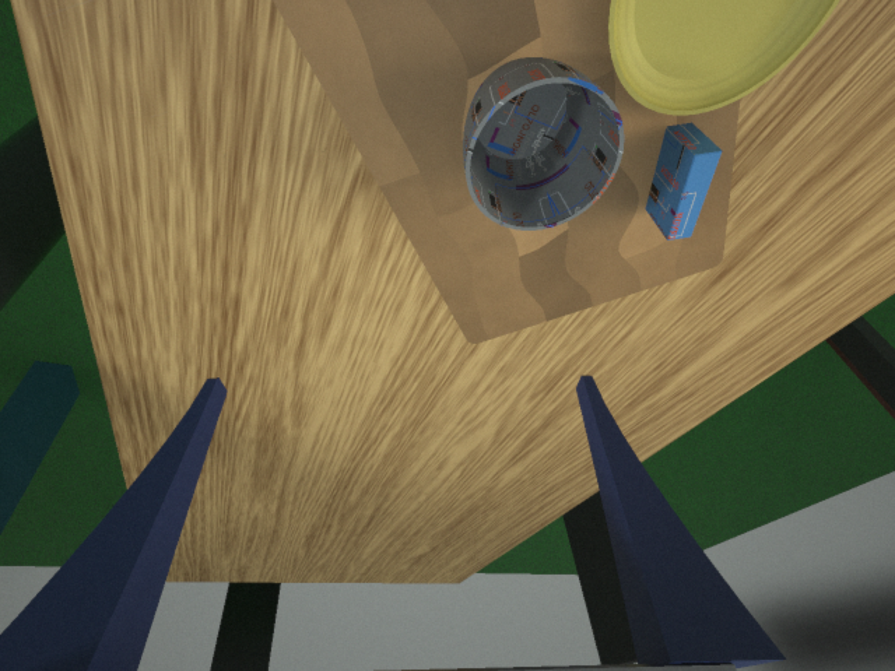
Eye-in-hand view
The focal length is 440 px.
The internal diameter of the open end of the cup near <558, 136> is 8.5 cm.
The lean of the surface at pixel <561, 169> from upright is 12 degrees.
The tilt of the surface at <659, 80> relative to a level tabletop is 22 degrees.
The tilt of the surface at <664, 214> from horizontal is 90 degrees.
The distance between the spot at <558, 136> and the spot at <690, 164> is 8.9 cm.
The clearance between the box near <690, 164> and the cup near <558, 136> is 6.8 cm.
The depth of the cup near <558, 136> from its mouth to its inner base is 6.9 cm.
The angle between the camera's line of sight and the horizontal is 42 degrees.
